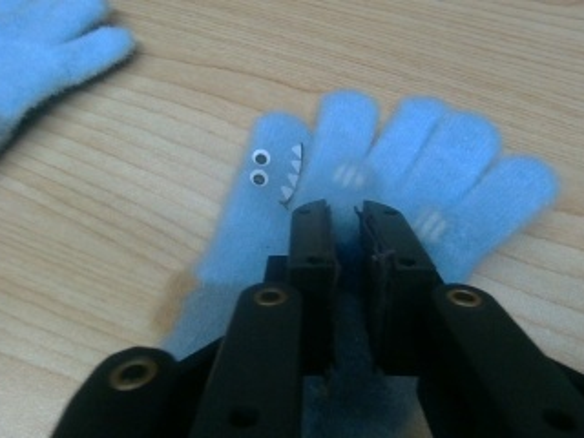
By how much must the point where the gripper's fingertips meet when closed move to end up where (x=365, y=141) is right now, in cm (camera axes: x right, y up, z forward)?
(1.0, 3.0, 0.7)

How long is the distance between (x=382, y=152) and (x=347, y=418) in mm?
72

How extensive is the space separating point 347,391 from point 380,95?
0.105 meters

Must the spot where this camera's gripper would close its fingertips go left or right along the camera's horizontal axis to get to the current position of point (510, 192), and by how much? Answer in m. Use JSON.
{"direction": "right", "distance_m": 0.043}

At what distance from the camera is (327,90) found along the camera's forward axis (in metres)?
0.147

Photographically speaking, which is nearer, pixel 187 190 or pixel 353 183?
pixel 353 183

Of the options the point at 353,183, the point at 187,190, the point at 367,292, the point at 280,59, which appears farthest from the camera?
the point at 280,59

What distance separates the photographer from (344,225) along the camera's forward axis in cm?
10.0

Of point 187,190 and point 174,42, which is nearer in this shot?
point 187,190

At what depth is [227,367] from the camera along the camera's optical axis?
0.182ft

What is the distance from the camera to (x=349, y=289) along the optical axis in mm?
92

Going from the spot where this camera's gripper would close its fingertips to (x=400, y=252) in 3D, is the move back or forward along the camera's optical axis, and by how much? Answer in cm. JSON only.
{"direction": "back", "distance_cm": 3.5}

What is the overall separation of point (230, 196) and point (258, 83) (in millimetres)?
51

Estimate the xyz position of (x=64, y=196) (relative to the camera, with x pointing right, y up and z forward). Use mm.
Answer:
(-73, 7, 129)

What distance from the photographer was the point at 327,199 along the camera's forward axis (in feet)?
0.348

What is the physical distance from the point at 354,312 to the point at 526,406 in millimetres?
45

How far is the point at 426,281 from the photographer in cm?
7.3

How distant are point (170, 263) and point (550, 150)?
13.1cm

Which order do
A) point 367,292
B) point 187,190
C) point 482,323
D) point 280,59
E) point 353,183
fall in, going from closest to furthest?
point 482,323 → point 367,292 → point 353,183 → point 187,190 → point 280,59

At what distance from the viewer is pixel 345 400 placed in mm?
82

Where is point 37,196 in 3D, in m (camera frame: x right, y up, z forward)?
(-0.082, 0.007, 0.130)

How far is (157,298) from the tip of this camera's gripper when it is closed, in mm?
53

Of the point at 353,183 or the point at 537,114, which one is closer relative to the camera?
the point at 353,183

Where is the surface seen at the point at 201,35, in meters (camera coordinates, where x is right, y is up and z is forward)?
(-0.037, 0.075, 0.163)

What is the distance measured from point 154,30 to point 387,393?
0.161 meters

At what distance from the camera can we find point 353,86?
148 mm

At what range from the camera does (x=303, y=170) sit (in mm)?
114
